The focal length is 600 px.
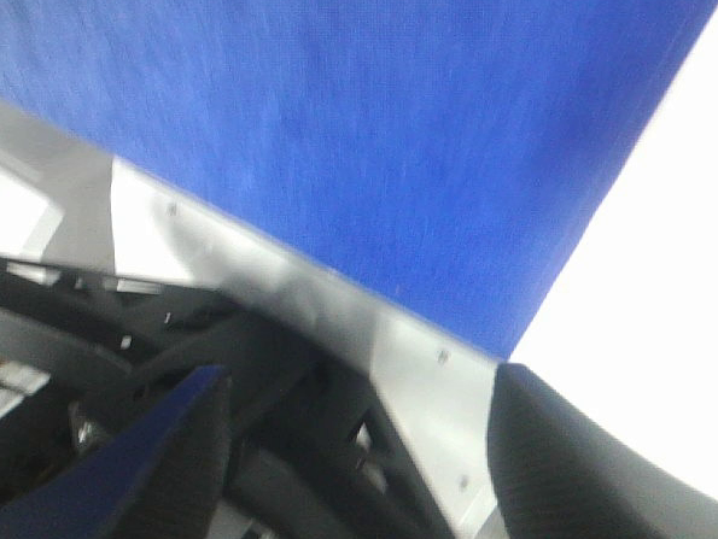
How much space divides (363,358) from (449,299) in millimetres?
314

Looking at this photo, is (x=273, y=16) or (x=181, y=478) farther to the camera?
(x=273, y=16)

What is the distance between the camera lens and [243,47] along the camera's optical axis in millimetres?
207

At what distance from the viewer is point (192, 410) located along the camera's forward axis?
97mm

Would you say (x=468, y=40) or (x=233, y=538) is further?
(x=233, y=538)

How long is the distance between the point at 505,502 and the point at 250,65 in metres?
0.164

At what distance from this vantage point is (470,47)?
0.170 m

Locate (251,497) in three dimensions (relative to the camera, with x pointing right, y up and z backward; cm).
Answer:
(-8.1, -17.3, -46.6)

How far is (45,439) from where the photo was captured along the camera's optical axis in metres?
0.449

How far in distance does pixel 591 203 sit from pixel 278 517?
371 millimetres

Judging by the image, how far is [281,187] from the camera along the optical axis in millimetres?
238

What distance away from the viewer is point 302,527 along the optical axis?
45.1cm

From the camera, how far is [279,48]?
20.1cm

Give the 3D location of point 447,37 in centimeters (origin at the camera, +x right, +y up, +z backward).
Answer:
(2.5, 6.6, -17.2)

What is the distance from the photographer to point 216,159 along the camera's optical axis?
24.6cm

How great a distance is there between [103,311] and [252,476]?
163 mm

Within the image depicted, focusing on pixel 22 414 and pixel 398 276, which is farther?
pixel 22 414
